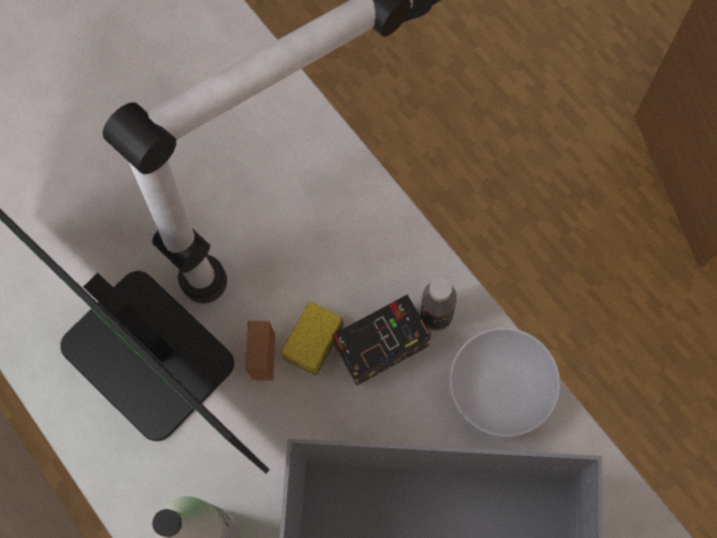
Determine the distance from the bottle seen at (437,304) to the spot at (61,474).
1.16 meters
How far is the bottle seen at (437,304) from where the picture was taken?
1.39 meters
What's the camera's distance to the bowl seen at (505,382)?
1.48 meters
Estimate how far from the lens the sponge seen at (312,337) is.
1.47 meters
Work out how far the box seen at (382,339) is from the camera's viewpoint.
1.43 meters
